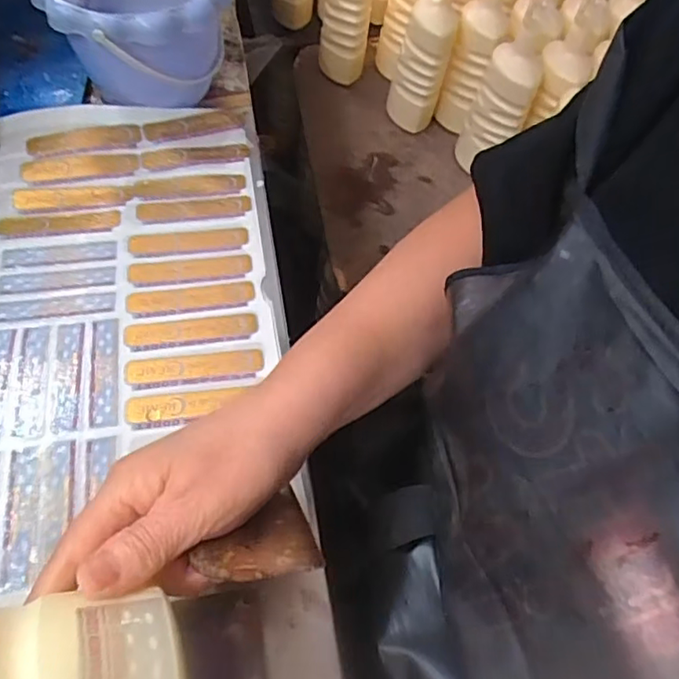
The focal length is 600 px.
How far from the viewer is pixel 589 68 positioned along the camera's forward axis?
826mm

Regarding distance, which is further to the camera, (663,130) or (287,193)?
(287,193)

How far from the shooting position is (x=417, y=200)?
0.91 metres

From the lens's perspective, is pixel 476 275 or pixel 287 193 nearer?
pixel 476 275

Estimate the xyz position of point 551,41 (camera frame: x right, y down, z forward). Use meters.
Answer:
(0.306, -0.432, 0.855)

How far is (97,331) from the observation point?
42.3cm

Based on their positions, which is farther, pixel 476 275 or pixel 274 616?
pixel 274 616

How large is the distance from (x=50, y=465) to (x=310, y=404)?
191 millimetres

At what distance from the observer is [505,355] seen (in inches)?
9.77

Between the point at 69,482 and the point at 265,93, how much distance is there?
37.82 inches

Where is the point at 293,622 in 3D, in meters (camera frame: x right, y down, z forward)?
(-0.028, 0.172, 0.366)

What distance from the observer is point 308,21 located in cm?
113.6

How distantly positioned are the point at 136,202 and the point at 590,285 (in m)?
0.38

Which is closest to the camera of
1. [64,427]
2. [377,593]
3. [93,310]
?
[377,593]

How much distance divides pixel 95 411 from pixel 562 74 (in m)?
0.77

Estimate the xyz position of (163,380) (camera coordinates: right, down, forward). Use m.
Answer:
(-0.121, 0.028, 0.409)

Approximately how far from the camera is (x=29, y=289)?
1.443 feet

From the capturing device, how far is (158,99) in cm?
51.7

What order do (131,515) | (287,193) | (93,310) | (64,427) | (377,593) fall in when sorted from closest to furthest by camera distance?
(131,515) < (377,593) < (64,427) < (93,310) < (287,193)

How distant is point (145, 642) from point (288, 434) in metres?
0.10

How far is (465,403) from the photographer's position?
10.46 inches

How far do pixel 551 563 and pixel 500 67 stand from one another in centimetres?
76.7

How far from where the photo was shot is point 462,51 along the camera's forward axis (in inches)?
35.08
